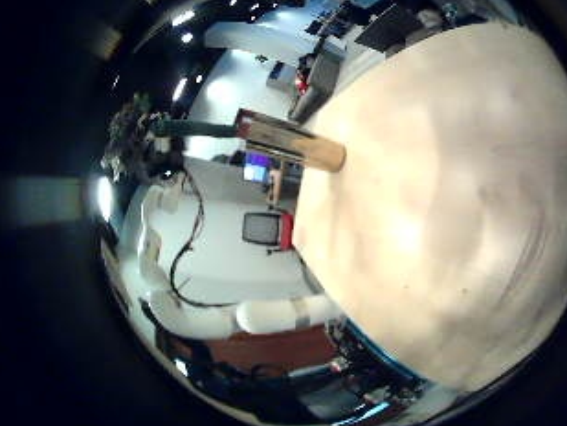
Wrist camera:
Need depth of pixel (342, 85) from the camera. 161.7 cm
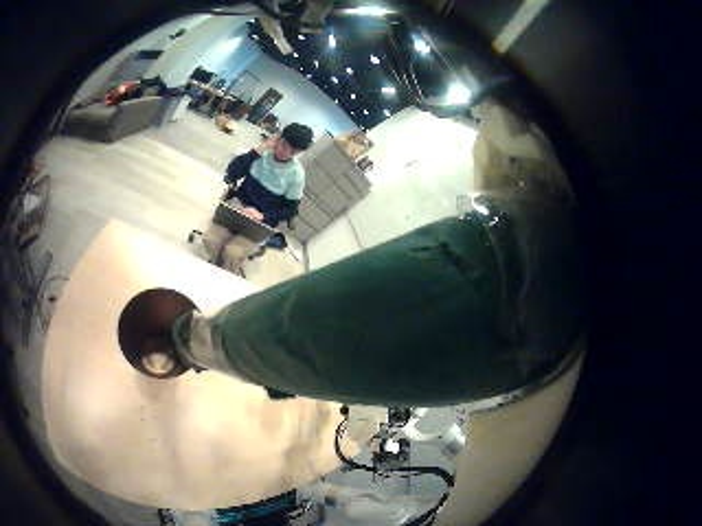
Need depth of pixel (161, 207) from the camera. 119.4 cm
